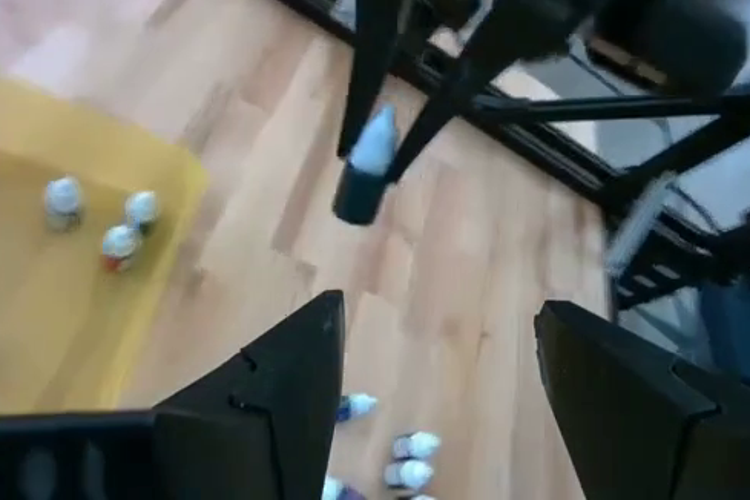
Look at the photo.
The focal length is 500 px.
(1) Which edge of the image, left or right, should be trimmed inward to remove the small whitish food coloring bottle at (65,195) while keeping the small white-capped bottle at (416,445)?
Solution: left
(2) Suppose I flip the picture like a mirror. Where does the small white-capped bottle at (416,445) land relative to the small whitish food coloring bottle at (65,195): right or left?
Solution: left
